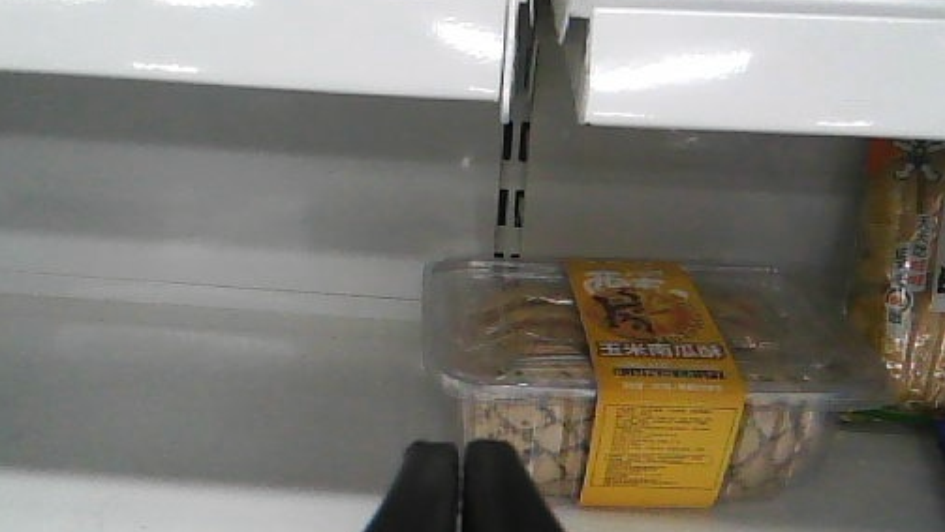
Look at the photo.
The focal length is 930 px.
What would you say the width of the yellow label is? Roughly is fine.
0.07 m

How far into the scene is the yellow label, counting from the camera? Roughly is fine.
0.45 m

